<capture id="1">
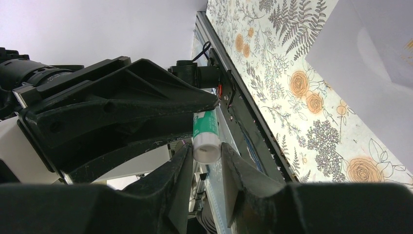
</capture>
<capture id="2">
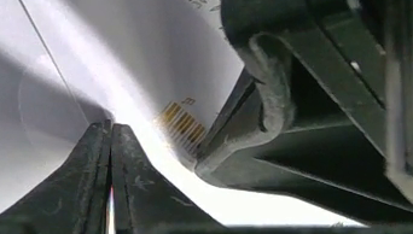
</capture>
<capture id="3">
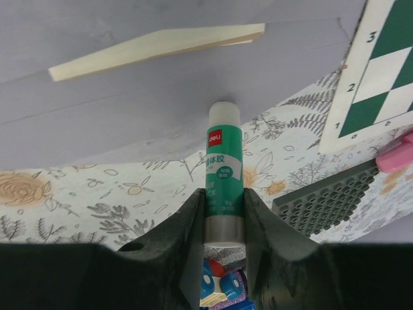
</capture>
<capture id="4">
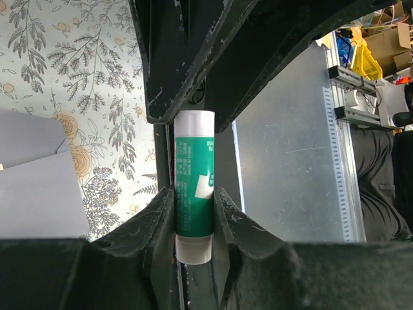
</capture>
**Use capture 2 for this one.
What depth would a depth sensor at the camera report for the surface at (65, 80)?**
about 136 mm

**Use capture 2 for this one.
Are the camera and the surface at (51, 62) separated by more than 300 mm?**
no

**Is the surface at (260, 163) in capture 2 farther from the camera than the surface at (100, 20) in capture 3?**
yes

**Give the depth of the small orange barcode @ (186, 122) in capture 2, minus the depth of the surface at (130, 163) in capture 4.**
-181 mm

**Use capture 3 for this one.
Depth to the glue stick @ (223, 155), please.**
about 140 mm

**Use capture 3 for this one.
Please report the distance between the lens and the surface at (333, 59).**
about 165 mm

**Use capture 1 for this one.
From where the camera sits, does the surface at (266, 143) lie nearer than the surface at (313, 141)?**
no

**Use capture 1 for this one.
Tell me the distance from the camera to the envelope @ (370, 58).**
about 212 mm

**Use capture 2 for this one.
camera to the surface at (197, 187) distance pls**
about 187 mm

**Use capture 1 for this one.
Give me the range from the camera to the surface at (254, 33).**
about 416 mm

